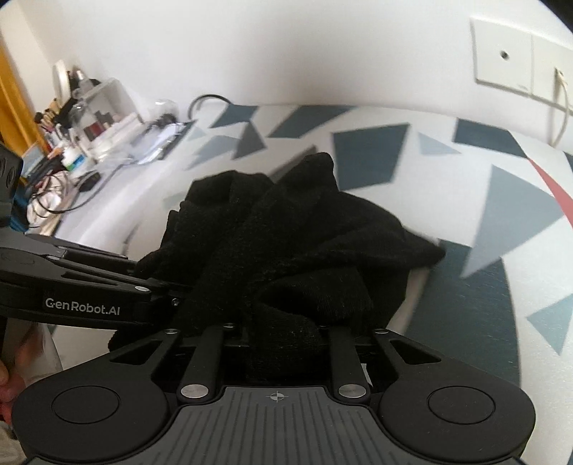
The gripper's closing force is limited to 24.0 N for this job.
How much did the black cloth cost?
Can't tell from the photo.
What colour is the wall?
The wall is white.
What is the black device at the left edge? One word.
Camera
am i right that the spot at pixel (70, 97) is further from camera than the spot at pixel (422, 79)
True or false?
True
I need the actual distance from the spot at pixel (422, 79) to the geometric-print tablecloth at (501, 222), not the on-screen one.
9.3 inches
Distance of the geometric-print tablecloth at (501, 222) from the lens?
7.0 inches
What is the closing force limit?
24.0 N
